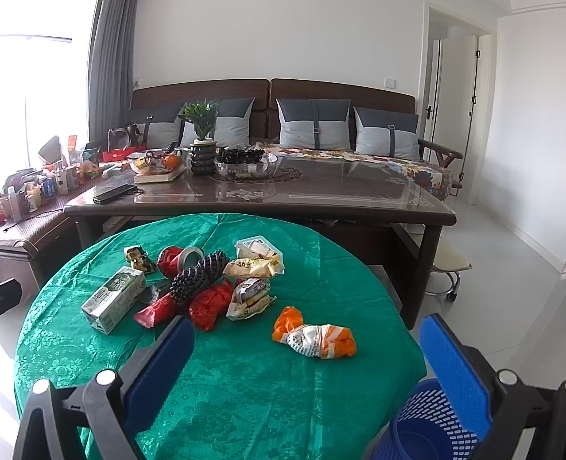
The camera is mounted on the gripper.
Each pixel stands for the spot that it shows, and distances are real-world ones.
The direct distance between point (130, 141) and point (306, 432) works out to 215 centimetres.
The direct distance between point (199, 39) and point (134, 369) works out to 269 centimetres.
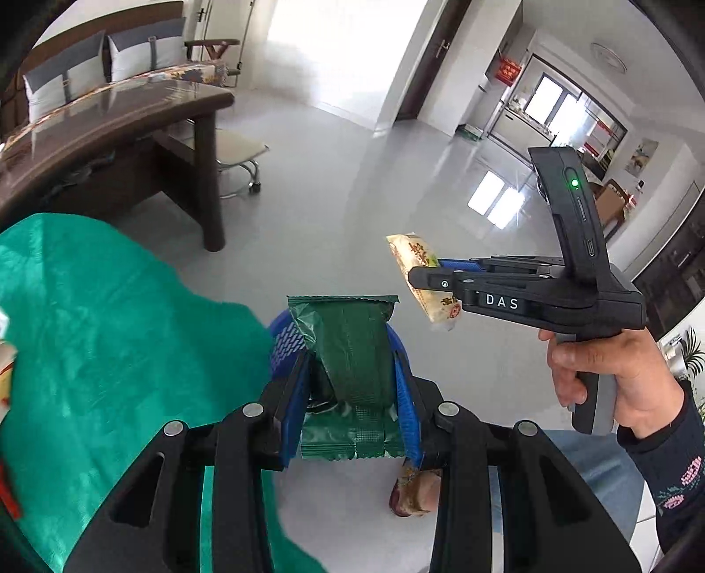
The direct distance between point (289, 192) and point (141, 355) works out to 105 centimetres.
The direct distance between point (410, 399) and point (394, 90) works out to 235 centimetres.
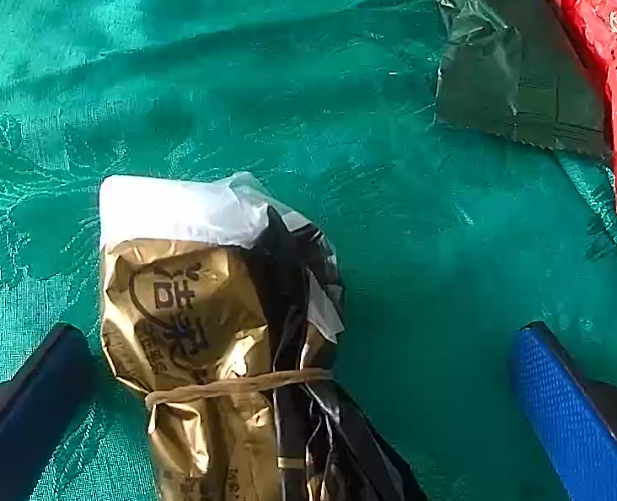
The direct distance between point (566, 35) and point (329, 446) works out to 15 centimetres.
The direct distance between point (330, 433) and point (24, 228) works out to 10 centimetres.
